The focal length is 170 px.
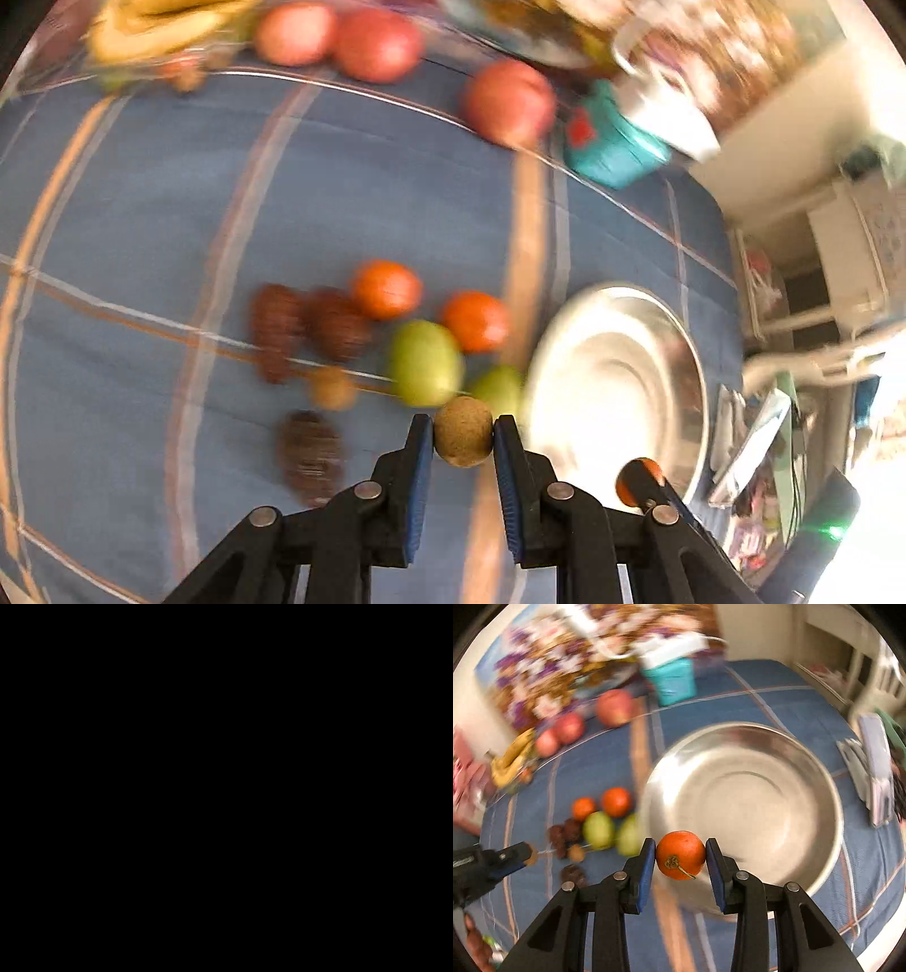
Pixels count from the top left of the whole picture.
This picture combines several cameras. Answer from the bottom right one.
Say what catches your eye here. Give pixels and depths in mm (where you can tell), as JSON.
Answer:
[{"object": "orange", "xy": [680, 854], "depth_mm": 100}, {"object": "bowl", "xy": [830, 853]}]

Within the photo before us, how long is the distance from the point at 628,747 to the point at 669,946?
288 millimetres

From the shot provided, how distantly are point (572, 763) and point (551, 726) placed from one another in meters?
0.175

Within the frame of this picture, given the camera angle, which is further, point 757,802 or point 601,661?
point 601,661

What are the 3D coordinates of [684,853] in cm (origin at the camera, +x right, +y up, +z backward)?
(0.4, -3.3, -10.1)

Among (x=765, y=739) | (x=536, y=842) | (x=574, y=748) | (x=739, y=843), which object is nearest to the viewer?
(x=739, y=843)

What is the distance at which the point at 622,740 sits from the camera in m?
0.276

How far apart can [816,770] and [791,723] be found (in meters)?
0.112

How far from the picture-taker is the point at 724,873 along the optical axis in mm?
79

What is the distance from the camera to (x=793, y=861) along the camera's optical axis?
0.498ft

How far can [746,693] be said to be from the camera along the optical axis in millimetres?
269

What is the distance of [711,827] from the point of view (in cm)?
19.2

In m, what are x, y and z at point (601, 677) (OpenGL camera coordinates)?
(-0.168, 0.260, -0.281)

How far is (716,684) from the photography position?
0.300 meters

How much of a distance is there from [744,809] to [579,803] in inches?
8.53

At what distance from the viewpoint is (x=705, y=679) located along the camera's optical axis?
1.041 feet

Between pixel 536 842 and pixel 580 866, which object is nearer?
pixel 580 866

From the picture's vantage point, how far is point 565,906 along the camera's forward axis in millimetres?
50
